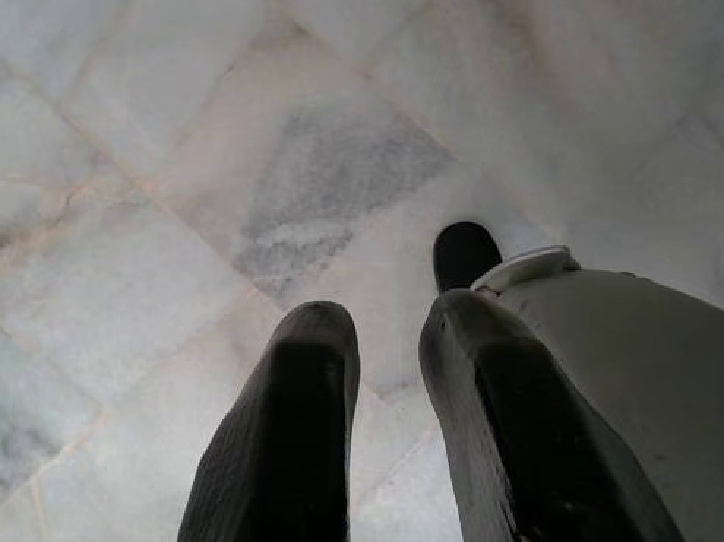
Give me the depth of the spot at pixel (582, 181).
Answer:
~25.1 inches
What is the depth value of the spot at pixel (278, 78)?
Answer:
~26.3 inches
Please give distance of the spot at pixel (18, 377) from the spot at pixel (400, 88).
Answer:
~22.6 inches
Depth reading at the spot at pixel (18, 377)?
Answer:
~28.1 inches
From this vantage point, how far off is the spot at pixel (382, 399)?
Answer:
~26.2 inches
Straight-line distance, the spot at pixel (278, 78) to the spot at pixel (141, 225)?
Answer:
~9.2 inches
